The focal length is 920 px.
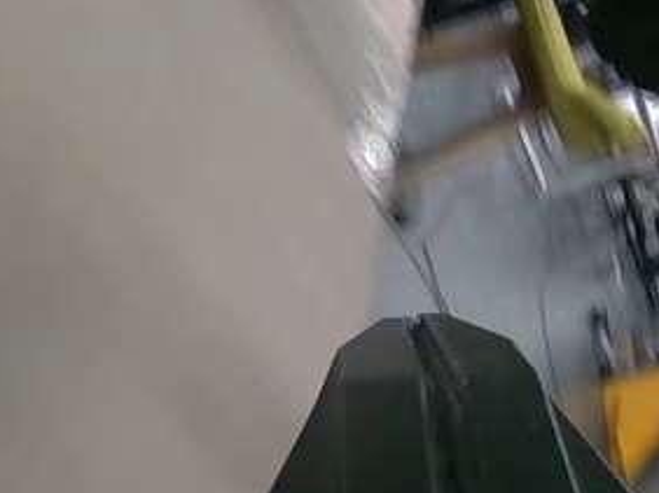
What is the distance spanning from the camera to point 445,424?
6.9 cm

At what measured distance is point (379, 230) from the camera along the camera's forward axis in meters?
0.280

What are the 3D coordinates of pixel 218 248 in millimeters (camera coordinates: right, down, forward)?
(-22, 1, 186)

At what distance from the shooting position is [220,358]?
173 millimetres

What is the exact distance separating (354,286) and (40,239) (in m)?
0.119

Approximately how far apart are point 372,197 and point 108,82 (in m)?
0.126

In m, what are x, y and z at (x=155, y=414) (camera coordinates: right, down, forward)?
(-0.028, 0.027, 0.149)

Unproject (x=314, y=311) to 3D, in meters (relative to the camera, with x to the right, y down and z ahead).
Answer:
(-0.004, 0.016, 0.219)

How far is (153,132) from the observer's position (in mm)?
177

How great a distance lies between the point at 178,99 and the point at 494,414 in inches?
5.34

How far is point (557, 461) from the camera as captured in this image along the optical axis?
0.067 meters

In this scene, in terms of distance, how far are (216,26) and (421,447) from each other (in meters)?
0.172

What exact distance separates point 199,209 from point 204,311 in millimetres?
23

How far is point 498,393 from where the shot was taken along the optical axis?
73mm

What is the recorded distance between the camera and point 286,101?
0.245 m

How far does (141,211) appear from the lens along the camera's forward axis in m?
0.165

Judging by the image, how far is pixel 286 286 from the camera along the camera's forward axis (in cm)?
20.9
